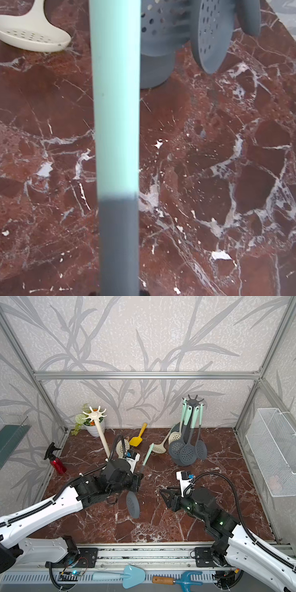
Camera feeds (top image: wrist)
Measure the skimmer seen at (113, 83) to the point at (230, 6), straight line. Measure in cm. Somewhere around 30.7 centimeters.
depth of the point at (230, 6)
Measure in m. Estimated at 0.316 meters.
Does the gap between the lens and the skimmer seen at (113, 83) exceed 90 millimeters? no
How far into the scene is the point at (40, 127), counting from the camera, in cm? About 33.1 centimeters.
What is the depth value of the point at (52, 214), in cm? Maybe 29.7 centimeters.
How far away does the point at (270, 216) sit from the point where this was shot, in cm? The camera is 40.1 centimeters from the point at (270, 216).
